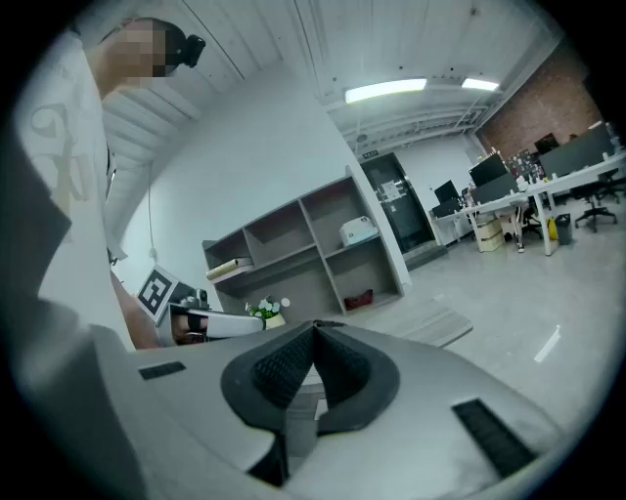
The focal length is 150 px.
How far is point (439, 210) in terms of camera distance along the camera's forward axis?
253.1 cm

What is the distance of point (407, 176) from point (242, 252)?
11.925 ft

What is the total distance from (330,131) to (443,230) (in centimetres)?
353.7

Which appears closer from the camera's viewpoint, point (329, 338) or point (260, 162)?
point (329, 338)

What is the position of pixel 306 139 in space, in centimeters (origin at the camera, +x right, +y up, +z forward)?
(-4.6, 63.7, 75.9)

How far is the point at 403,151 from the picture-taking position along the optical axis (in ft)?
9.275

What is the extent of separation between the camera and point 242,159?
0.843m

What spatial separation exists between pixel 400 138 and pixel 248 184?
3.581 metres

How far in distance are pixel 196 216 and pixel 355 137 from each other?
2.817m

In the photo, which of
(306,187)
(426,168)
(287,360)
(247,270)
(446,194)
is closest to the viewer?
(287,360)

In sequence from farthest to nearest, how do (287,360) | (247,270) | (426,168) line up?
(426,168), (247,270), (287,360)

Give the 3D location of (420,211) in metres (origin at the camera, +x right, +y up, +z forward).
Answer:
(2.467, 0.821, 2.964)

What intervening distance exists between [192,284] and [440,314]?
144.4 cm

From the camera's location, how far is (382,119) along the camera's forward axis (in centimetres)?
197.0

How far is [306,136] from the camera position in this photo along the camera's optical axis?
2.489 feet

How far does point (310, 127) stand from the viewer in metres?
0.755

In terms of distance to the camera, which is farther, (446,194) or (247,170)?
(446,194)

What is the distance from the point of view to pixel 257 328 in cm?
17.5

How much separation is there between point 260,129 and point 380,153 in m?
3.101

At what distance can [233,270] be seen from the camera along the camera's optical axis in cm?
65.1

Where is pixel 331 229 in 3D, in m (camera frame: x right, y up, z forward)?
(0.083, 0.088, 0.730)

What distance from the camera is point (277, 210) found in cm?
64.9

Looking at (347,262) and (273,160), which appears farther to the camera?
(273,160)
